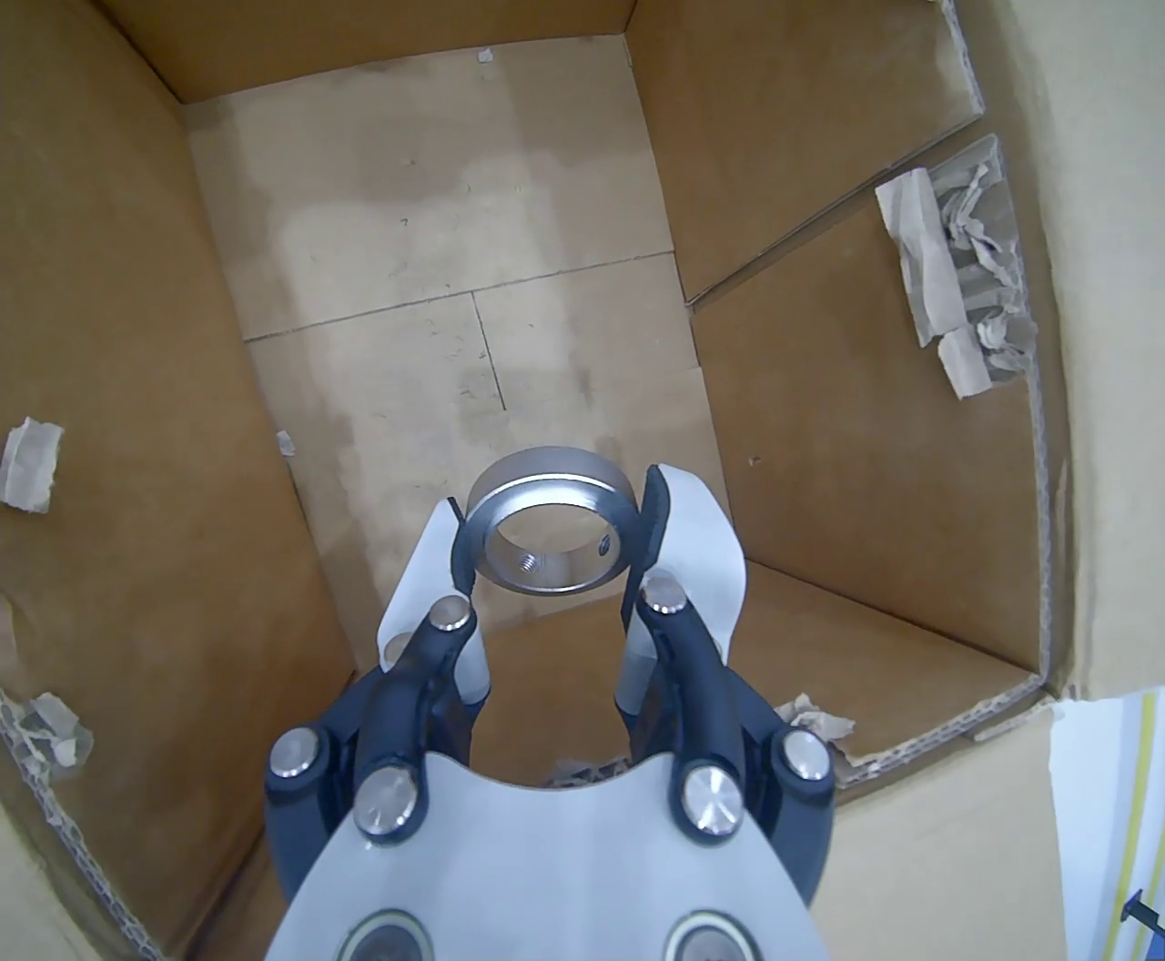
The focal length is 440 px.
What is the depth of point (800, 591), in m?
0.193
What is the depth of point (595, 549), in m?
0.129
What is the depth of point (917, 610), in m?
0.144
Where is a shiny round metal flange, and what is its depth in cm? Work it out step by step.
Location: (540, 475)
Endpoints: (465, 520), (638, 520)
Size in pixels = 638 - 465 = 173 px
True size ≈ 4.3 cm
Depth = focal length * true size / size in pixels = 440 * 4.3 / 173 = 10.9 cm
